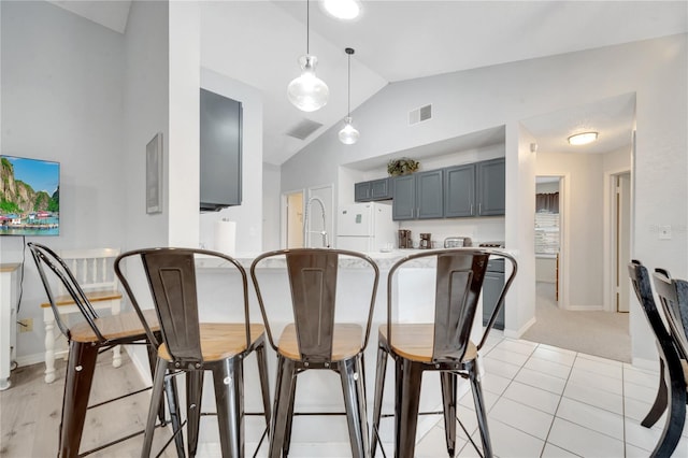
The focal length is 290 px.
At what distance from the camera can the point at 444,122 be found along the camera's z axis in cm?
386

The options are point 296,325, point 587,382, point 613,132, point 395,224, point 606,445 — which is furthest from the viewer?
point 395,224

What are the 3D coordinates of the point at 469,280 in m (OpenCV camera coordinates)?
(0.42, 0.17, 0.98)

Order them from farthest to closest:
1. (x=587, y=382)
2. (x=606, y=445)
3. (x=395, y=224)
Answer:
1. (x=395, y=224)
2. (x=587, y=382)
3. (x=606, y=445)

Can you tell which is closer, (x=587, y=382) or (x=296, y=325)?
(x=296, y=325)

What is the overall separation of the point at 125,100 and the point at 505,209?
4273mm

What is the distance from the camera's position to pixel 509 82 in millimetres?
3309

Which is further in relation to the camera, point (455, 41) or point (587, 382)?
point (455, 41)

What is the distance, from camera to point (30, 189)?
8.45 feet

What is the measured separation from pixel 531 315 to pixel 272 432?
3.75m

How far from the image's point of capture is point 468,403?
1.99m

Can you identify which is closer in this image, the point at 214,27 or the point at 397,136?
the point at 214,27

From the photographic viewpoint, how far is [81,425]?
1.25 m

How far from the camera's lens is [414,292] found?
1545 millimetres

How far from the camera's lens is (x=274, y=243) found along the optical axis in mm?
6539

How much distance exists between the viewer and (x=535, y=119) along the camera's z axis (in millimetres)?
3186

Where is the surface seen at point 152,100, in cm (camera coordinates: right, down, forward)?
(-137, -92, 207)

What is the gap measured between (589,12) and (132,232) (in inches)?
168

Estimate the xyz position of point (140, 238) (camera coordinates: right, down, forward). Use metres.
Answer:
(-1.61, 0.07, 2.30)

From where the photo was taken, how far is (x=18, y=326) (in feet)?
8.30

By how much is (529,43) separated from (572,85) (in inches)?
23.5

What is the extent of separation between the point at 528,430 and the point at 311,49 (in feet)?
13.7

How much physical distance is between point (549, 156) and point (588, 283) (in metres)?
2.03
